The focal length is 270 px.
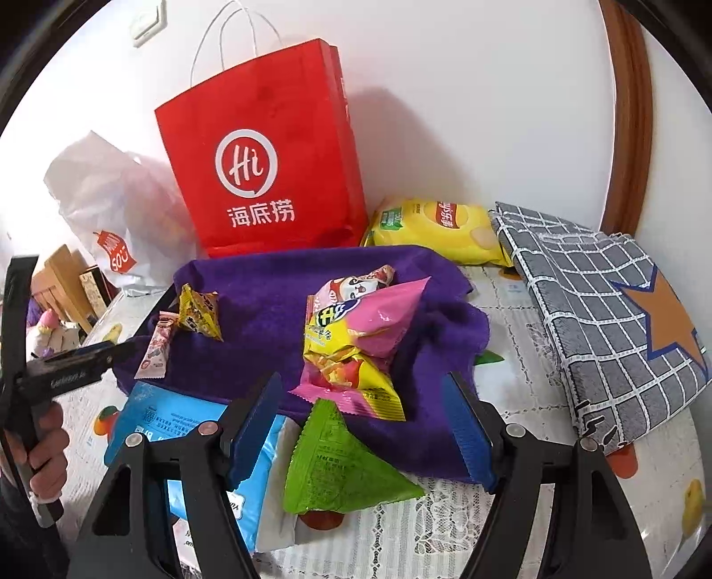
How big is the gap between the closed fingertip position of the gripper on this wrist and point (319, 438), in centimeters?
4.2

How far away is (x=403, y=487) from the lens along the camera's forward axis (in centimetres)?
13.3

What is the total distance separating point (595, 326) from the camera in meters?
0.191

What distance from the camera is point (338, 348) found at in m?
0.159

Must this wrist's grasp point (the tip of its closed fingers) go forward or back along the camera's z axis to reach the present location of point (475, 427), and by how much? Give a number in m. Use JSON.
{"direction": "back", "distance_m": 0.059}

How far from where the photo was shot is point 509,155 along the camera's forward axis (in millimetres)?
321

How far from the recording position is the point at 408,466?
152mm

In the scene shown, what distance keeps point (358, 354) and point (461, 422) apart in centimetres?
8.5

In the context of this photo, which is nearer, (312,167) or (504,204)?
(312,167)

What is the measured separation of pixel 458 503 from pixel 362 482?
0.076 metres

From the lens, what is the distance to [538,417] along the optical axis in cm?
16.6

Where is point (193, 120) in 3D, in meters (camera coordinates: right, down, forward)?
(-0.192, -0.208, 0.217)

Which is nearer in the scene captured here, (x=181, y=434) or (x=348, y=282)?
(x=181, y=434)

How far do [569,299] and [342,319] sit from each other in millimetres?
217

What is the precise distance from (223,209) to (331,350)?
0.255 meters

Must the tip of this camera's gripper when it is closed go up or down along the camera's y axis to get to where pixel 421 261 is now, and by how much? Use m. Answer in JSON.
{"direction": "up", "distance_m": 0.078}

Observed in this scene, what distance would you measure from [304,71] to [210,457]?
0.285 m

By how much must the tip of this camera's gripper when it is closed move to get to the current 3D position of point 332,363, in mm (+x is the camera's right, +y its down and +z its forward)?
(-20, 2, 43)

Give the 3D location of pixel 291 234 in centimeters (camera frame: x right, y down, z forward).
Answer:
(-8.3, -8.1, 31.1)

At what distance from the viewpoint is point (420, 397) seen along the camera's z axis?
16.6 centimetres

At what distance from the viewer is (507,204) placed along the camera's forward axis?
1.166 feet

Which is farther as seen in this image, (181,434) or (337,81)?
(337,81)

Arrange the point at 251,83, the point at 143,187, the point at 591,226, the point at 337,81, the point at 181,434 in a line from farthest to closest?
the point at 591,226 → the point at 143,187 → the point at 337,81 → the point at 251,83 → the point at 181,434

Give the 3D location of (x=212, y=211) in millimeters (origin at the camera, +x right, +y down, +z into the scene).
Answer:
(-194, -119, 304)

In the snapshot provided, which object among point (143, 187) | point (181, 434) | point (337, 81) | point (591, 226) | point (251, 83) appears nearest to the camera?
point (181, 434)

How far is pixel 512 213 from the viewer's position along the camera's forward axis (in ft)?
1.115

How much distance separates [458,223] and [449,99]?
0.603 ft
